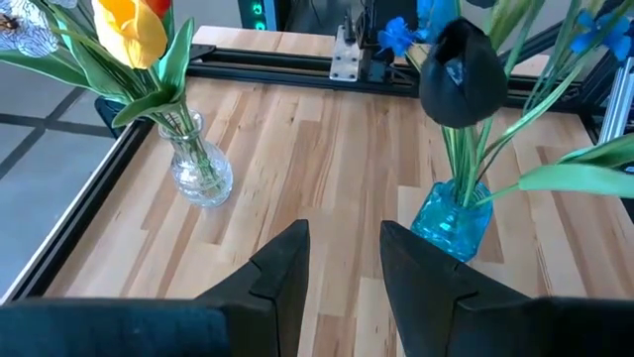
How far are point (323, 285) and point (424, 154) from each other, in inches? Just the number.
10.4

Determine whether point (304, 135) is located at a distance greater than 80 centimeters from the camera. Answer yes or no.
No.

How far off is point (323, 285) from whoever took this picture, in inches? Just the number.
15.2

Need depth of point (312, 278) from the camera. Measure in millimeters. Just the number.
391

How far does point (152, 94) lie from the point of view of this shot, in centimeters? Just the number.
25.2

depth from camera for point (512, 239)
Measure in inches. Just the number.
16.6

